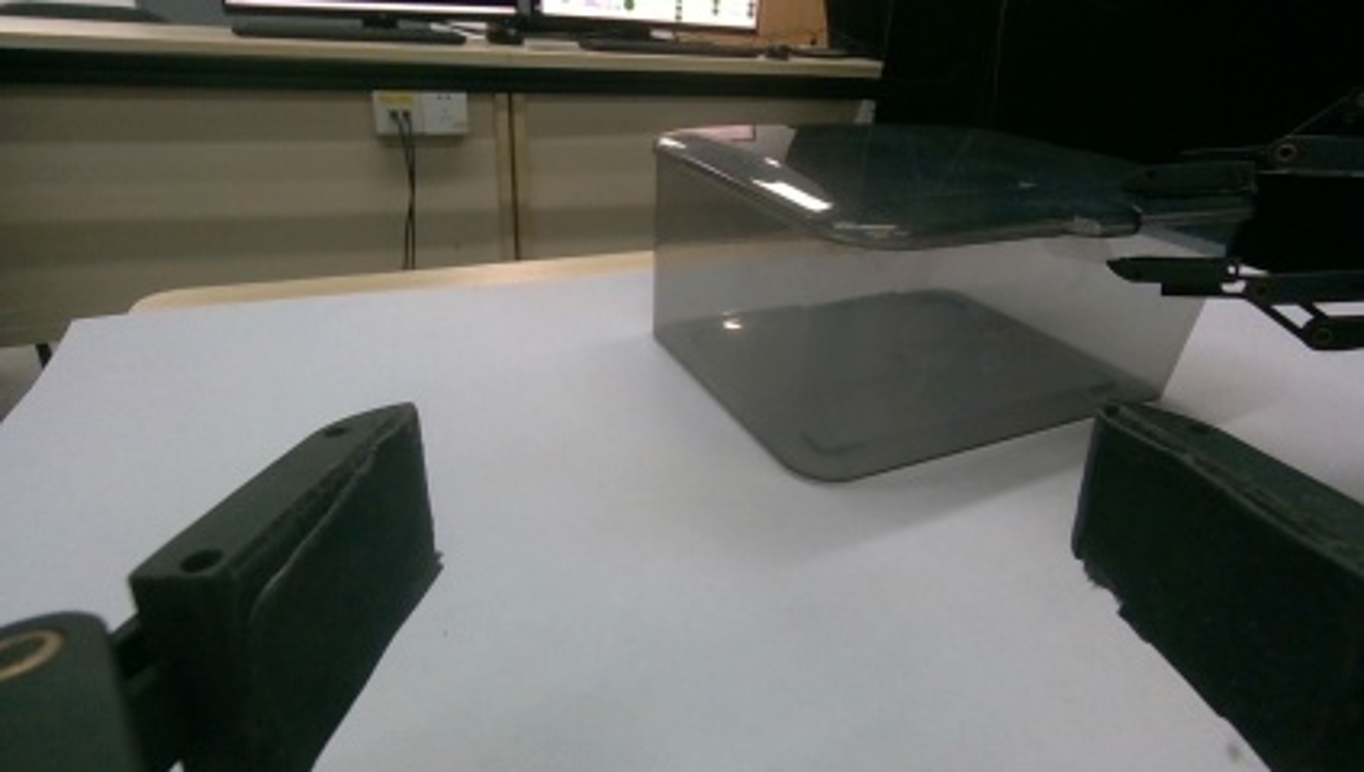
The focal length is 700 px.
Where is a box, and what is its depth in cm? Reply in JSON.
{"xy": [895, 313], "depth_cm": 24.0}
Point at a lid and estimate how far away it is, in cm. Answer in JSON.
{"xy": [889, 184], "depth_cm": 26.5}
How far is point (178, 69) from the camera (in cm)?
111.8
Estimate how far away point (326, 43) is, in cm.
117.5
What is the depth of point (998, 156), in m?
0.337
